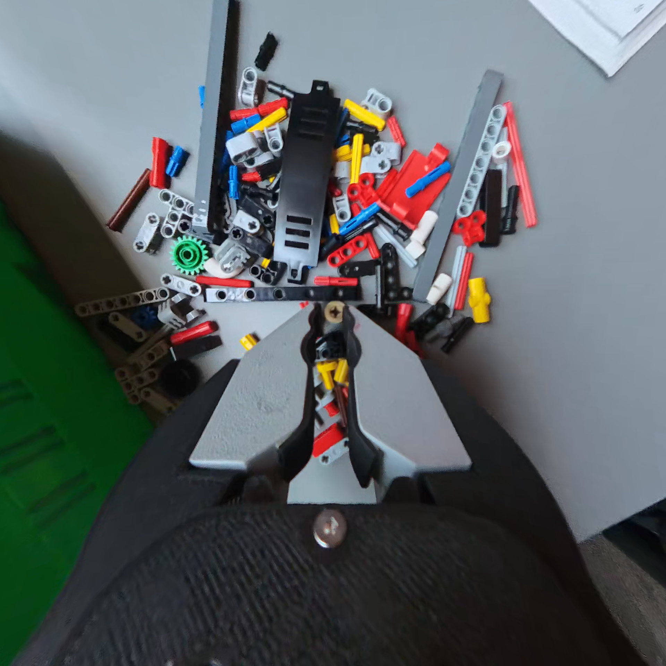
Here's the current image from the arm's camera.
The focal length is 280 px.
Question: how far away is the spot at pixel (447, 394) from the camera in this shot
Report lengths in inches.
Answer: approx. 3.2 inches

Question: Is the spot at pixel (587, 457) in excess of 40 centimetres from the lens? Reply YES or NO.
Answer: NO

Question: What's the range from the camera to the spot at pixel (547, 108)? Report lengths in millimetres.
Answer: approx. 145 millimetres

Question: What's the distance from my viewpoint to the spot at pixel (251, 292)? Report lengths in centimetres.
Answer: approx. 15.7 centimetres

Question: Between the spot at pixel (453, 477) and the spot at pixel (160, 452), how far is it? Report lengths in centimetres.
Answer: approx. 6.8 centimetres

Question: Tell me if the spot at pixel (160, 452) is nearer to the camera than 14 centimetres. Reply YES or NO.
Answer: YES

